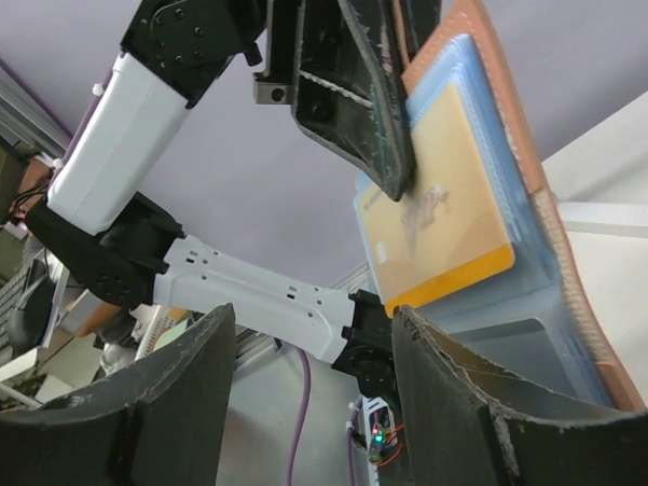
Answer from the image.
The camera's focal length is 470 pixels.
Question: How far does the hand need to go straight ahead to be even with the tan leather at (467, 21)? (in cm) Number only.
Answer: 4.7

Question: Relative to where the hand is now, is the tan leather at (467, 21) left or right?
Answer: right

